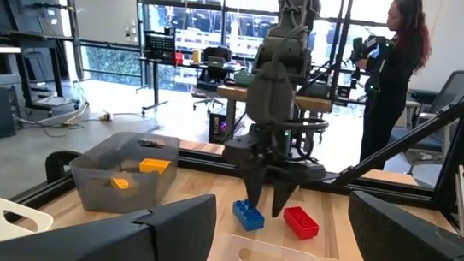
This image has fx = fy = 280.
Distance from the jaw tips to the blue block at (250, 218) along the approach axis (centimetres)? Round it. 30 cm
The gripper must shift which way to line up with the blue block at (250, 218), left or right? Left
how far do the fingers have to go forward to get to the red block at (302, 223)
Use centimetres. Round it. 30 cm
How much should the claw move across and up or down to aim at the red block at (302, 223) (centimetres)? Round it. Right 7 cm and down 21 cm
